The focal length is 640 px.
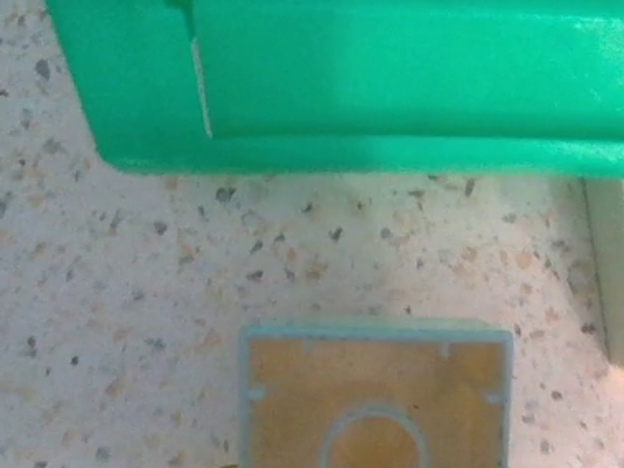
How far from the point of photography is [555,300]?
0.119 meters

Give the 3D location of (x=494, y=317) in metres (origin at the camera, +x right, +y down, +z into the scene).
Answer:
(0.035, 0.016, 0.119)

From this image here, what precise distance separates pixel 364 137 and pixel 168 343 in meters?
0.057

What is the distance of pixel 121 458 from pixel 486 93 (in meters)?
0.090

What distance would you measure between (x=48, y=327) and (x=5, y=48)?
51 mm

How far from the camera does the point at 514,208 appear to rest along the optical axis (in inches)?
4.73

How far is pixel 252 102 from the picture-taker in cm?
8.4

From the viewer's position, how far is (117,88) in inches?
3.26

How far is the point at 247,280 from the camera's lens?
120 millimetres

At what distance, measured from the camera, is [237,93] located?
3.28 inches

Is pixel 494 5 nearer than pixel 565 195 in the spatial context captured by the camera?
Yes

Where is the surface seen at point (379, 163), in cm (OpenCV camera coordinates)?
(1.0, -1.0, 9.2)

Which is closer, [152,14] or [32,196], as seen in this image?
[152,14]

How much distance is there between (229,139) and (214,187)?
1.30 inches

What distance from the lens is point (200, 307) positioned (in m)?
0.120

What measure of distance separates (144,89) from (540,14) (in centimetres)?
5.0

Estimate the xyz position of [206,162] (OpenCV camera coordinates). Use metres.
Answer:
(-0.015, -0.010, 0.092)

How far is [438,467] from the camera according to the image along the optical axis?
0.074 m

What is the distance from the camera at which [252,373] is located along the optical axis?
0.076m

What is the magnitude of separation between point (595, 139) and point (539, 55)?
17 millimetres

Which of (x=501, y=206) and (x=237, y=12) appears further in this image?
(x=501, y=206)
